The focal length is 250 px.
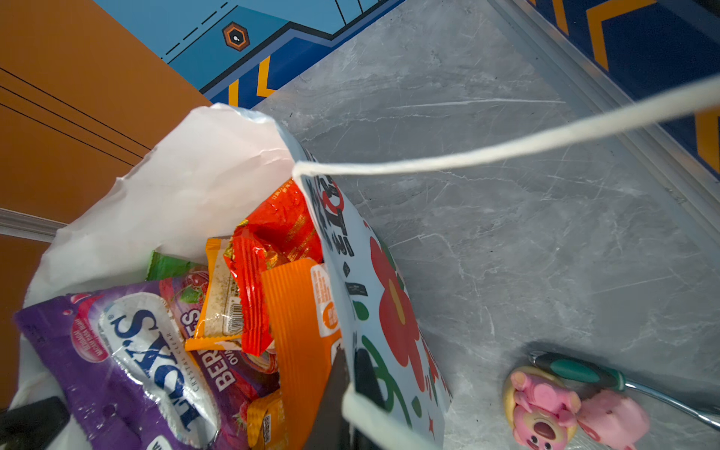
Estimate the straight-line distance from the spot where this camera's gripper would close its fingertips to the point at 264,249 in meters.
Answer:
0.072

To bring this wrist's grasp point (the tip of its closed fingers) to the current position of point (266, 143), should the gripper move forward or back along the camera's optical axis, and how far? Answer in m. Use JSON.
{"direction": "forward", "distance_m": 0.042}

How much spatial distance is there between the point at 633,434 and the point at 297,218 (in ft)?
0.961

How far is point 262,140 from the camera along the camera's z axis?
0.438ft

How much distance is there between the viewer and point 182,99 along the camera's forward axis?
53.2 centimetres

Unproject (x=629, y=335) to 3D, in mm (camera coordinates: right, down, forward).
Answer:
(251, 100, 229)

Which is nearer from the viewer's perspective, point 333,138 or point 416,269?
point 416,269

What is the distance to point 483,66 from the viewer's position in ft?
1.216

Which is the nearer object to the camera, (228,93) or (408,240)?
(408,240)

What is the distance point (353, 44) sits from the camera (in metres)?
0.499

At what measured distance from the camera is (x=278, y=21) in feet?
1.530

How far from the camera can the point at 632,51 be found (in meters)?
0.304

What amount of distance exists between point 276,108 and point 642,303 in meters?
0.595

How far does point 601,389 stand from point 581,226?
0.464 ft

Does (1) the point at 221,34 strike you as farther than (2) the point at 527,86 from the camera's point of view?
Yes

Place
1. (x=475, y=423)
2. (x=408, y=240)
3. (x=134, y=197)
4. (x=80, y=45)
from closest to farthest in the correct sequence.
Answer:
(x=134, y=197) → (x=475, y=423) → (x=408, y=240) → (x=80, y=45)

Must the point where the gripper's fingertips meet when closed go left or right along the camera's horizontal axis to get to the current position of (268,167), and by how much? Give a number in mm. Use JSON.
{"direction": "left", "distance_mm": 51}

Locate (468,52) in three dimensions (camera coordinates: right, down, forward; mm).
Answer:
(180, -238, 389)

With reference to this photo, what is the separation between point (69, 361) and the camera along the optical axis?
13.2cm

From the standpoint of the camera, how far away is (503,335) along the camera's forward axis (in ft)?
0.868

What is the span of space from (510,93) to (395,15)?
0.905 ft

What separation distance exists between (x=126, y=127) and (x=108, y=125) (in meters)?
0.030

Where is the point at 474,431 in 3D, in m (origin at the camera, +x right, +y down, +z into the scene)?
(0.122, 0.199, 0.250)

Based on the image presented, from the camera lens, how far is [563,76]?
0.338 m

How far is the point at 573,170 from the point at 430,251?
18.0 centimetres

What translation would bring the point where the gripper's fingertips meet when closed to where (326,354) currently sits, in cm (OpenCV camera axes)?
(-0.9, -0.1, 0.3)

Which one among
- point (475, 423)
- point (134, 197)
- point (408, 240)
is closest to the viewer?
point (134, 197)
